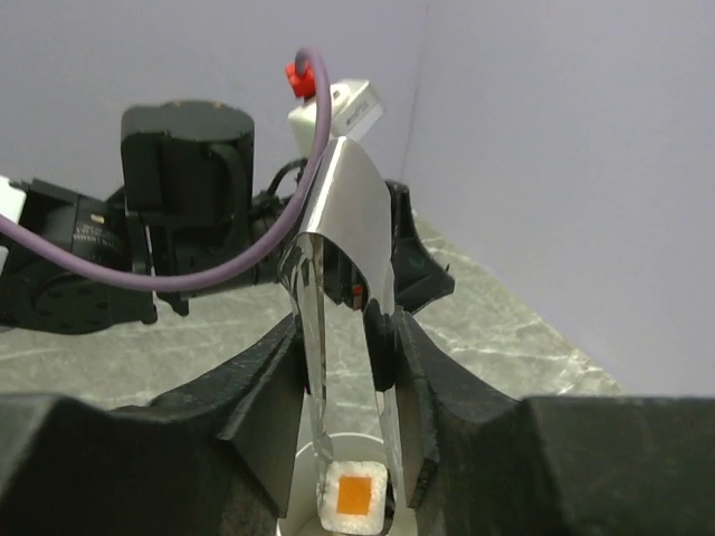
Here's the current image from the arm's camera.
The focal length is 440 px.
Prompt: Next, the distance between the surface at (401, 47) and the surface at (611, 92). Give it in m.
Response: 0.341 meters

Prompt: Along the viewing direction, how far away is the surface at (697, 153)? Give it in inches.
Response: 17.2 inches

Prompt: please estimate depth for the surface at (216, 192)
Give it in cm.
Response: 23.7 centimeters

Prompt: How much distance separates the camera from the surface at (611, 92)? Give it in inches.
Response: 19.2 inches

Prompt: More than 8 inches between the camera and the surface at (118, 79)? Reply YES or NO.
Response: YES

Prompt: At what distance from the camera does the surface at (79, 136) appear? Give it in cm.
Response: 52.1 centimeters

